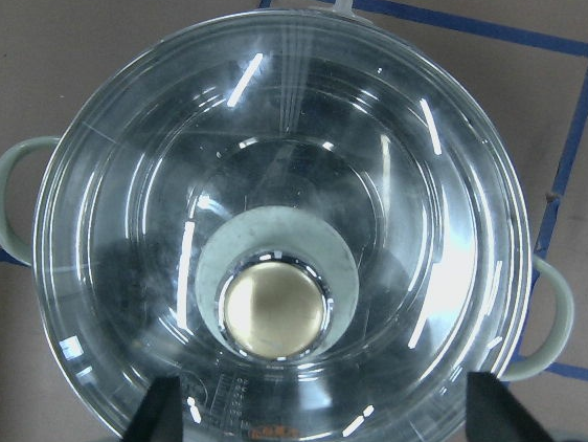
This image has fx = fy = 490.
- How long would a straight line from pixel [530, 103] to pixel [231, 432] be (centimetres)?
- Roughly 29.9 centimeters.
- Could you estimate how far pixel [469, 206] is from the camera (centimetres)?
- Roughly 23.6 centimeters.
- Give the depth of pixel [231, 432] relative to the camera. In centimetres, please.
- Roughly 25.3 centimeters.
- So how far away from us is pixel [530, 103] in this picture (centimetres)?
- Roughly 35.4 centimeters.
- closer to camera: pixel [568, 329] or pixel [19, 328]?
- Pixel [568, 329].
